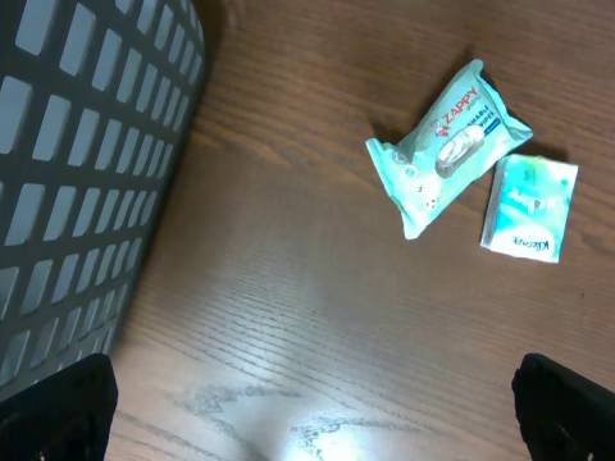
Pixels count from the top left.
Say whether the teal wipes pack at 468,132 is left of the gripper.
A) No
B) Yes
A
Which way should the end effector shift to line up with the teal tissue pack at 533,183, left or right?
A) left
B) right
B
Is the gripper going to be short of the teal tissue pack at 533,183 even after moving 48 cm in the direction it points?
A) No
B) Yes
A
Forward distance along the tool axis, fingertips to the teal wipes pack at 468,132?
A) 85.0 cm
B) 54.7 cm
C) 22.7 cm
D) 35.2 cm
C
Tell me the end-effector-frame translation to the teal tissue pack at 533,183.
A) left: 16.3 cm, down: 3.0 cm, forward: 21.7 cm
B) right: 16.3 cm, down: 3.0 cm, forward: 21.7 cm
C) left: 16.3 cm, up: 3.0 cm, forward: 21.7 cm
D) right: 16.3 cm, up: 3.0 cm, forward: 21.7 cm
B
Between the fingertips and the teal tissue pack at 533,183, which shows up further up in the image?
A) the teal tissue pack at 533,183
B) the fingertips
A
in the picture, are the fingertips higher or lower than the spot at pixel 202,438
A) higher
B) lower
A
